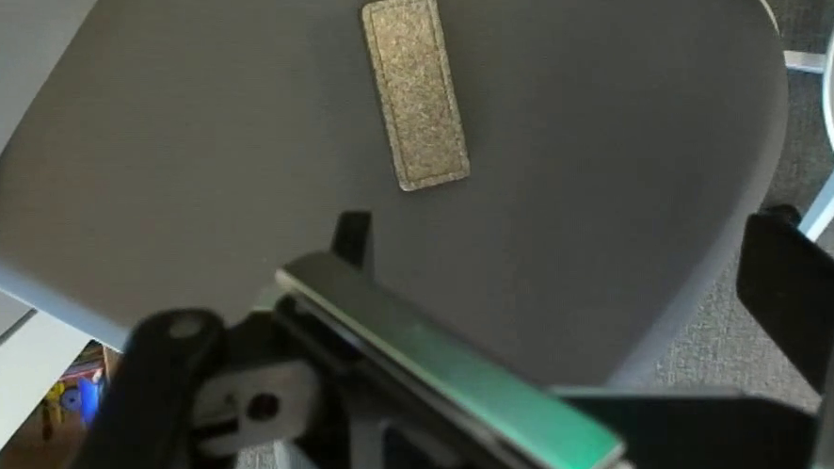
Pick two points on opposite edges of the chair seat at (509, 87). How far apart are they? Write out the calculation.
True size ~ 50.9 cm
Opposite edges: (68, 48), (786, 112)
Apparent size = sqrt((786 - 68)**2 + (112 - 48)**2) = 721 px
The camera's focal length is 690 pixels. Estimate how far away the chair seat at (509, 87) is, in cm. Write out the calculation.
Depth = focal length * true size / apparent size = 690 * 50.9 / 721 = 48.7 cm
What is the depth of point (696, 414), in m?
0.09
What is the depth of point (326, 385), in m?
0.11
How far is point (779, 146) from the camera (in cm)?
50.2
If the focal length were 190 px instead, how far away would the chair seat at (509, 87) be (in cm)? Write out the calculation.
Depth = focal length * true size / apparent size = 190 * 50.9 / 721 = 13.4 cm
